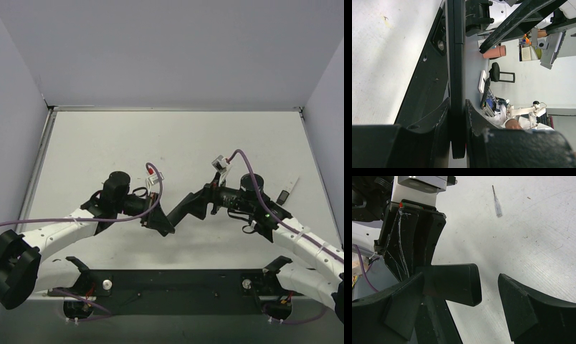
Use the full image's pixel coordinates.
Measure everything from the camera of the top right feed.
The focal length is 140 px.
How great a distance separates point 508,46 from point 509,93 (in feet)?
3.63

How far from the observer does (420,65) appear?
0.34 meters

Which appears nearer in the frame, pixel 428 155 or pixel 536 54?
pixel 428 155

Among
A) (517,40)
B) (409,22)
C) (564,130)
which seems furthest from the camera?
(517,40)

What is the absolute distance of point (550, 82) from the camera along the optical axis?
217.1cm

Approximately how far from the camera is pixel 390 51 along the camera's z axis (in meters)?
0.27

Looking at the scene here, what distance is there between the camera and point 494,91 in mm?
2440

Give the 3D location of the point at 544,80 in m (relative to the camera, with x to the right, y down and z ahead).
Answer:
(1.328, -0.080, 2.226)

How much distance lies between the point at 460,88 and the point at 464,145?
1.82 inches

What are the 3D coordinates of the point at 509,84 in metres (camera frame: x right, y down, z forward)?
(0.810, -0.012, 2.399)

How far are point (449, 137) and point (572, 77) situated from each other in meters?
2.62

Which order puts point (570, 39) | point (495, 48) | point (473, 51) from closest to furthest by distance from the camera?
point (473, 51)
point (495, 48)
point (570, 39)

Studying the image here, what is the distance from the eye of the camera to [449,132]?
0.11 meters

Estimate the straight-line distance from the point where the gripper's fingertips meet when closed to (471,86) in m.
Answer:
0.50

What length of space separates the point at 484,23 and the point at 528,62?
245.2 cm

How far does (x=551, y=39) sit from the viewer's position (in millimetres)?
667

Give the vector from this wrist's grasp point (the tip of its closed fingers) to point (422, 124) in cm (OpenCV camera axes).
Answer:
(-1.8, 0.5, -7.2)

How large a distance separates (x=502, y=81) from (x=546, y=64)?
1709 millimetres

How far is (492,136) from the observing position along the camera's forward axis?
0.106 feet

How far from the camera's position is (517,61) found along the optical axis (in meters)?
2.60

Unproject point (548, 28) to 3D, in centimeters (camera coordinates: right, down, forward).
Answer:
(27.0, -18.0, 42.8)

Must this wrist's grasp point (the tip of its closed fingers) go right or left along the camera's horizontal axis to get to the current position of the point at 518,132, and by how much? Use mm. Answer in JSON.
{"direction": "right", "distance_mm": 18}

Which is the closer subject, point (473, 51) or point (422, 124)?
point (422, 124)

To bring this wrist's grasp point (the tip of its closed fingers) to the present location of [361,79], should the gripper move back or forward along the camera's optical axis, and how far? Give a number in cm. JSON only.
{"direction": "forward", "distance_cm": 6.6}

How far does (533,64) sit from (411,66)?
2.57m

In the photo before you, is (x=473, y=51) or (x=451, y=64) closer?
(x=451, y=64)

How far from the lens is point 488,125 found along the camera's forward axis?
78 mm
